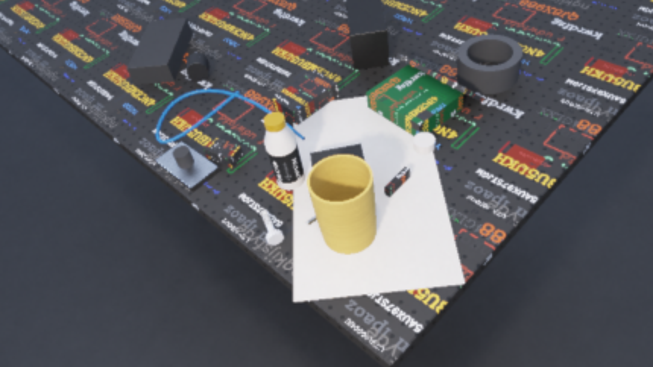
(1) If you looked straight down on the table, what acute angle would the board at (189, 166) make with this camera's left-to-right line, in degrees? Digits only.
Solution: 44
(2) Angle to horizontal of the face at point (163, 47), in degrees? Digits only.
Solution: 1
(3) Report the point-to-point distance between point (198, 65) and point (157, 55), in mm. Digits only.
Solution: 104
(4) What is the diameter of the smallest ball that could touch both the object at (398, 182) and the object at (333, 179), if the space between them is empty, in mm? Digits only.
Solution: 44
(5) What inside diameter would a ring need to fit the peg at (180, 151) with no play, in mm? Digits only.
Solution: 29
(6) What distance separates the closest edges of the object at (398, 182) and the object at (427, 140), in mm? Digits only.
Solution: 49
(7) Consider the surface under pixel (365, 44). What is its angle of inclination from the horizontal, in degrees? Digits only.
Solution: 90
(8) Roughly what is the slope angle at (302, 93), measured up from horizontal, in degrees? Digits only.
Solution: 0
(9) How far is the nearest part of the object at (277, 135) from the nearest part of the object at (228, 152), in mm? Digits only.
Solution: 82
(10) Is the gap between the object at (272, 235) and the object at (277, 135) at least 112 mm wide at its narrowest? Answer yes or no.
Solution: No
